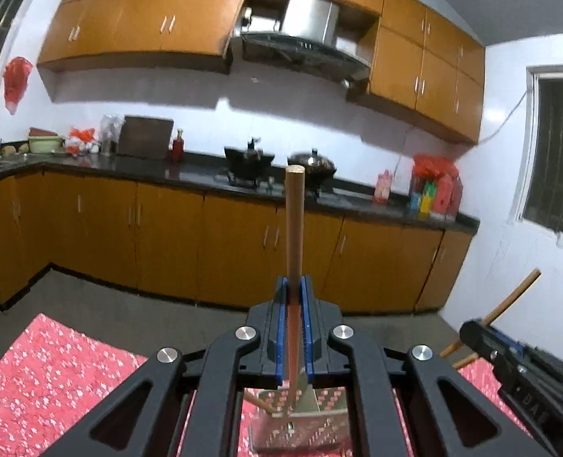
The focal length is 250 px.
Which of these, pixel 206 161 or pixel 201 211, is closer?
pixel 201 211

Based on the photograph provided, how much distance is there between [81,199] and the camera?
114.2 centimetres

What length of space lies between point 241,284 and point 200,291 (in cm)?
25.4

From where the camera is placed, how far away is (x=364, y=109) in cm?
176.0

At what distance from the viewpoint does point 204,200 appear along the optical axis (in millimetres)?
1259

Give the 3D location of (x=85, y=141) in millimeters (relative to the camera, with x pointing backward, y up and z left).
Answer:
(-1435, 638, 1512)

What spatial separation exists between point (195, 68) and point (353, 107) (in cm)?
121.4

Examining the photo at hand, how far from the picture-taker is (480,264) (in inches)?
58.62

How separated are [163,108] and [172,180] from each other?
783mm

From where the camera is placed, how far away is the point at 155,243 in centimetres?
129.1

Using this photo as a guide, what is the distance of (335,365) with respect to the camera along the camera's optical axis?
6.8 cm

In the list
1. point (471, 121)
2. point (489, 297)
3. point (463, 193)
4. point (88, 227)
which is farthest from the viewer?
point (463, 193)

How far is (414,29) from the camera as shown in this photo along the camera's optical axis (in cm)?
123.2

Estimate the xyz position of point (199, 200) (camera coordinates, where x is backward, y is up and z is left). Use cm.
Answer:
(-125.5, 13.9, 41.9)

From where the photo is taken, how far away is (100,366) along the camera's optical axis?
11.74 inches

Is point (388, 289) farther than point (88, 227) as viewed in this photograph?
Yes

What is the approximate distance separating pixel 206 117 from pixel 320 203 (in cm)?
103.3
